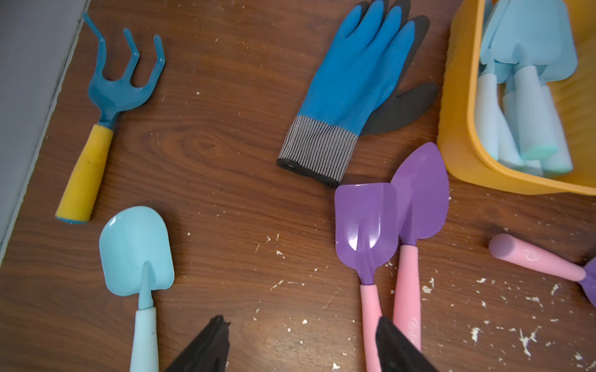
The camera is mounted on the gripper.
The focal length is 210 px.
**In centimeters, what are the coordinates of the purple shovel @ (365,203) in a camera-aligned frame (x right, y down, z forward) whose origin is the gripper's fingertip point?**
(7.1, -4.8, 12.7)

